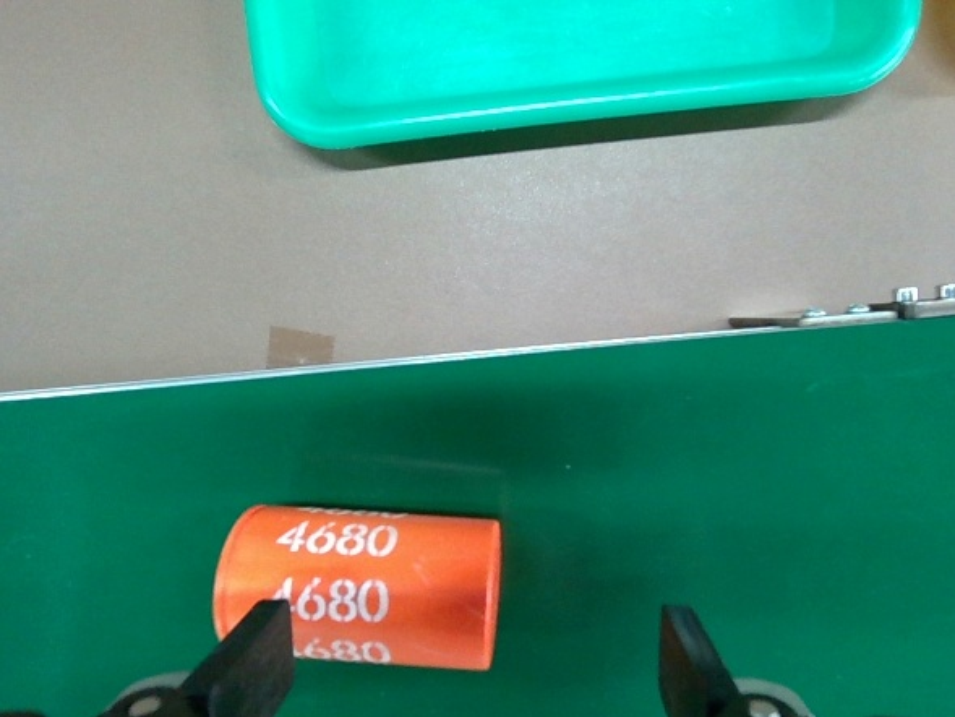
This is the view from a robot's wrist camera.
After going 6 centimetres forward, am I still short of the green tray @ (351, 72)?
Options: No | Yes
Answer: Yes
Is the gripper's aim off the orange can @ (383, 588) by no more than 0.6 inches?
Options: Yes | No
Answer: No
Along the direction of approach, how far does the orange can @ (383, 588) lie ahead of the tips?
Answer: 19 millimetres
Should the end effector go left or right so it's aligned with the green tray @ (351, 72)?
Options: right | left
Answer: left
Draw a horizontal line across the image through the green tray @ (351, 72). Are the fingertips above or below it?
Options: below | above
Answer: below
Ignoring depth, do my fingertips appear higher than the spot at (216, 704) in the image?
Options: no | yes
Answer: yes
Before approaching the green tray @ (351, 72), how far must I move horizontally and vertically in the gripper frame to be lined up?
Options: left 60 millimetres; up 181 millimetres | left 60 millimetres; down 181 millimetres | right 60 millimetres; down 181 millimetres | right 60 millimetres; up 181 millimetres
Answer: left 60 millimetres; up 181 millimetres
